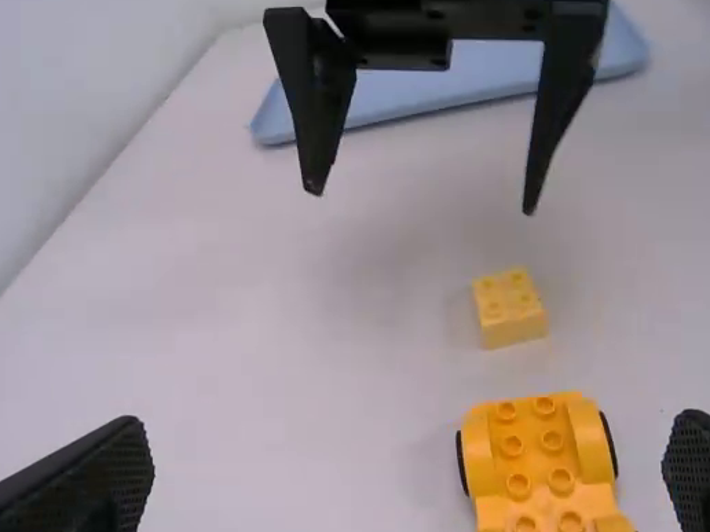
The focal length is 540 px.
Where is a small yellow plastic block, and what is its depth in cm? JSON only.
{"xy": [512, 318], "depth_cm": 27.3}
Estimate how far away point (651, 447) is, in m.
0.225
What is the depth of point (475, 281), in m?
0.299
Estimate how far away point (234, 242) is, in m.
0.418
